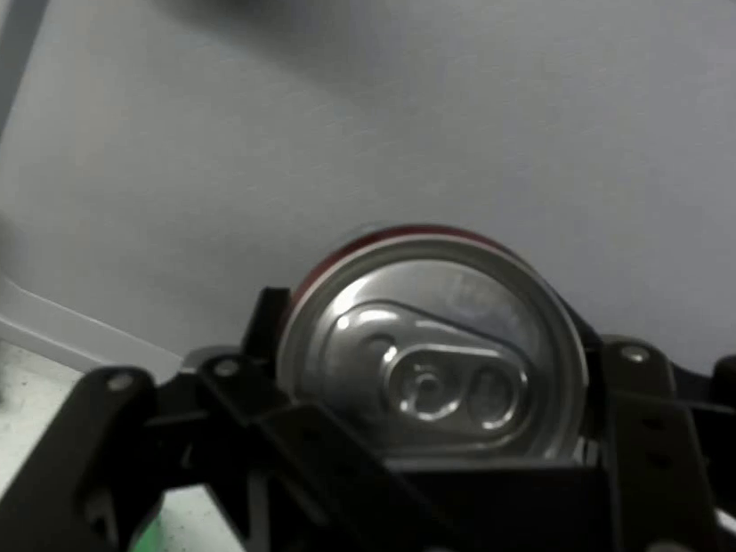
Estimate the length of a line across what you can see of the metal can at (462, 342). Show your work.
Actual size ≈ 5.9 cm
Opposite edges: (280, 342), (579, 342)
Apparent size = 579 − 280 = 299 px
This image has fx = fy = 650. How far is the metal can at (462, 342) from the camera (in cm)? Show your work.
Depth = focal length × actual size / apparent size = 650 × 5.9 / 299 = 12.8 cm
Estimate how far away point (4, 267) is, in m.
0.314
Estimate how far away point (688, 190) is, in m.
0.303
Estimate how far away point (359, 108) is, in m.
0.290
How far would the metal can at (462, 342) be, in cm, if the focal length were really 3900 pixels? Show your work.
Depth = focal length × actual size / apparent size = 3900 × 5.9 / 299 = 77.0 cm
